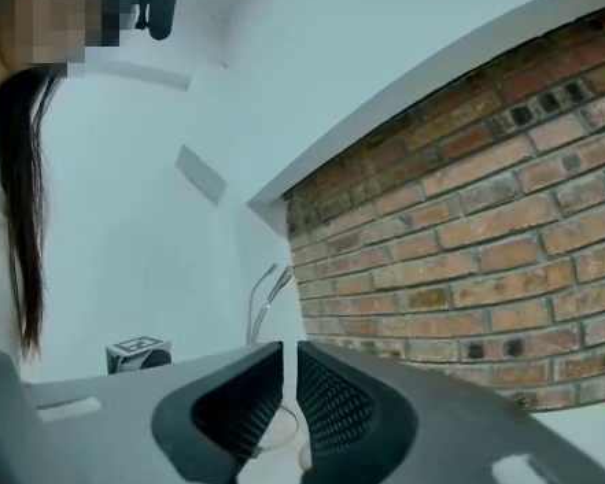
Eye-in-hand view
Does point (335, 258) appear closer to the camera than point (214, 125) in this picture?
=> yes
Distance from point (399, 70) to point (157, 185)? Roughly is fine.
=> roughly 75 centimetres
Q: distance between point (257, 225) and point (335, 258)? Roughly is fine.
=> roughly 31 centimetres
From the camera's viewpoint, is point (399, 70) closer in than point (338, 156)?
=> yes
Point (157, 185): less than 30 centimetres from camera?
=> no
